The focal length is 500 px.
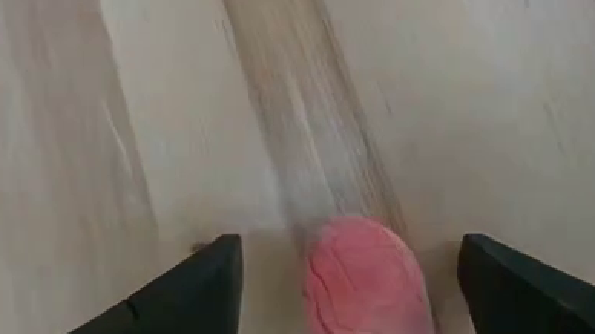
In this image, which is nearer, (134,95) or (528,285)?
(528,285)

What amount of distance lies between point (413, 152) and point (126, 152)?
0.07m

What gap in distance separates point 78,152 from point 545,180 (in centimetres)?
11.0

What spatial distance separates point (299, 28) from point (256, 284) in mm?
61

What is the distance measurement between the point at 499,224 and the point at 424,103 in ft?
0.10

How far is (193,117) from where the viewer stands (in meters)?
0.12

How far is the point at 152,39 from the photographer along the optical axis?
12.4 centimetres

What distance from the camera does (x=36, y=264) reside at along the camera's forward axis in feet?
0.42

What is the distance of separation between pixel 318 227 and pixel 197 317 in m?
0.04

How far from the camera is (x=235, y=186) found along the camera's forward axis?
0.390 ft

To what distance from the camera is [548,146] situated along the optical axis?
0.10 m

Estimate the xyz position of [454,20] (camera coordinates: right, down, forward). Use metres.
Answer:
(0.035, -0.033, 0.110)

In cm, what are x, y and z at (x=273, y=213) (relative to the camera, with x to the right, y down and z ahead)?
(-0.5, 1.1, 11.7)

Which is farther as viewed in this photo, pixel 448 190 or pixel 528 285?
pixel 448 190

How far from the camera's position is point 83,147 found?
0.417ft

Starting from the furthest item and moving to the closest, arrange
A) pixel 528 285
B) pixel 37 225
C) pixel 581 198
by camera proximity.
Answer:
pixel 37 225 → pixel 581 198 → pixel 528 285

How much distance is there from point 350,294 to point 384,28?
60 mm

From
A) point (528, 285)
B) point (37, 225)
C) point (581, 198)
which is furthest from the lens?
point (37, 225)

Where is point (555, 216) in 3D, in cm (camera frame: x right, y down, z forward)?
(5.5, 1.1, 10.4)

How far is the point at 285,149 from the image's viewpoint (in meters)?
0.12

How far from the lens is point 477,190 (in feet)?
0.35

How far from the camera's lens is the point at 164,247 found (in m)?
0.12
